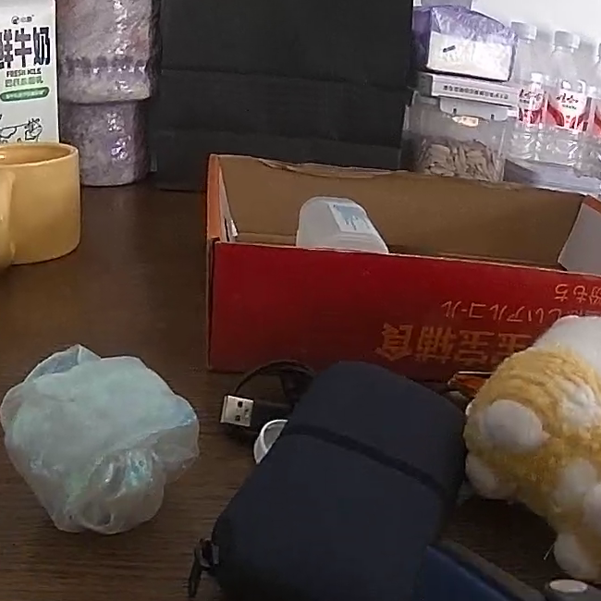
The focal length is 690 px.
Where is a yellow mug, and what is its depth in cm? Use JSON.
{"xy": [17, 191], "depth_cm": 46.2}
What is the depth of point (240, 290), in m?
0.333
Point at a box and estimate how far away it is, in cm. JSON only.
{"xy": [484, 266], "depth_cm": 32.0}
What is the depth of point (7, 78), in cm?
59.8
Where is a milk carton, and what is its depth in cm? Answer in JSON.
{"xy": [11, 12], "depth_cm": 57.2}
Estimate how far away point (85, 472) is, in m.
0.221
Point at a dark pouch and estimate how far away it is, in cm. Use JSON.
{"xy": [314, 550], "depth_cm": 20.2}
